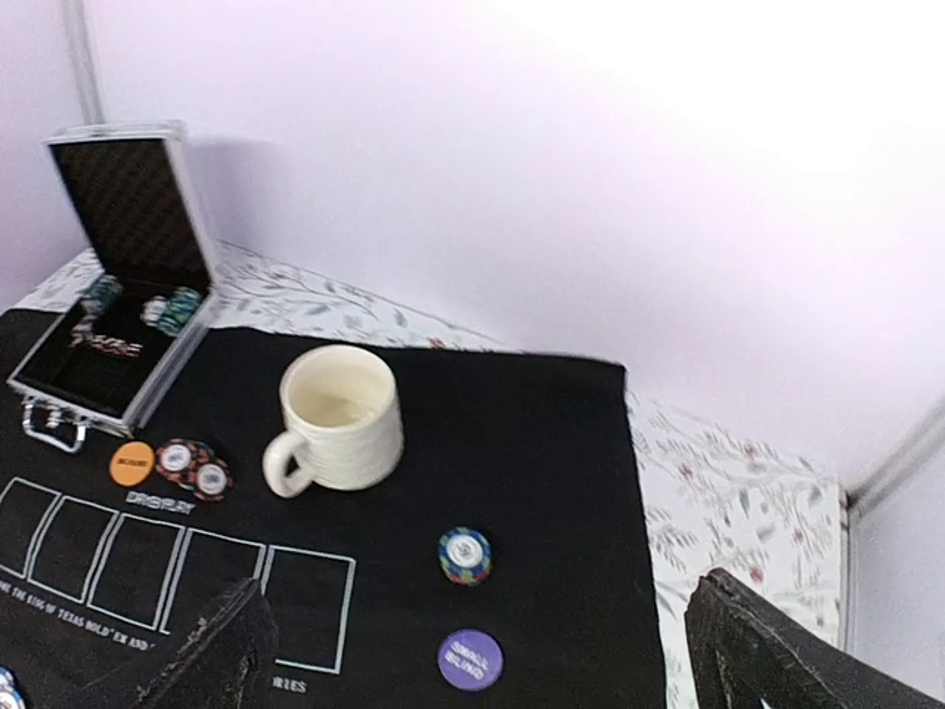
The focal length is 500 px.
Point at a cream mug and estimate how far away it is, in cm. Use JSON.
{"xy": [343, 436], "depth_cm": 36.7}
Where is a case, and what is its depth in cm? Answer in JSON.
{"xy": [123, 170], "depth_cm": 43.2}
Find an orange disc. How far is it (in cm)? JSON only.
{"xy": [133, 461], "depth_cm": 39.9}
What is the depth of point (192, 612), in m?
0.317
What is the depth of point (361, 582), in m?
0.360
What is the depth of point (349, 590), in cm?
35.4
